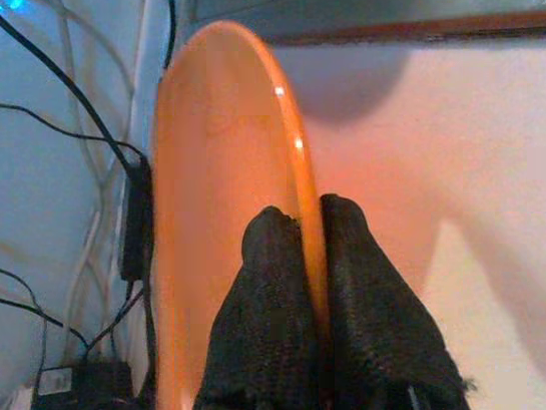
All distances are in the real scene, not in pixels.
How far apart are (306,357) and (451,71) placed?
0.334 feet

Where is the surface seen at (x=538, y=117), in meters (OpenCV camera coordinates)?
(0.067, -0.022, 0.102)

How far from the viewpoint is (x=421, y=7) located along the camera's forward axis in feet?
0.408

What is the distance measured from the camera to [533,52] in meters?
0.102

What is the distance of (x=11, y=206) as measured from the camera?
44.7 cm

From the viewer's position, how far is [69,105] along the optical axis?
0.429m

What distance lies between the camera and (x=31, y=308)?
50.3cm

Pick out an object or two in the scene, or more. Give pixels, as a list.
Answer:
- orange plate [221,207]

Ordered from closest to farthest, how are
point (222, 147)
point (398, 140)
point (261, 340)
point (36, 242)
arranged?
point (261, 340), point (398, 140), point (222, 147), point (36, 242)

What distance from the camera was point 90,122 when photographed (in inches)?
17.49

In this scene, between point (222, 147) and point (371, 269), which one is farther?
point (222, 147)

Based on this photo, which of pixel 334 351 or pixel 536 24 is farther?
pixel 536 24

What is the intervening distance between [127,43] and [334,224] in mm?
441

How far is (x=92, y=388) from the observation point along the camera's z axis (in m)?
0.496

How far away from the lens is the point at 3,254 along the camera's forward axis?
1.520ft

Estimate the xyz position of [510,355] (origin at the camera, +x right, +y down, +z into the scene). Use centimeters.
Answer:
(6.3, 4.0, 10.8)

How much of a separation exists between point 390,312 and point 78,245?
19.82 inches

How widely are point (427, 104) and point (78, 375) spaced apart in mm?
538
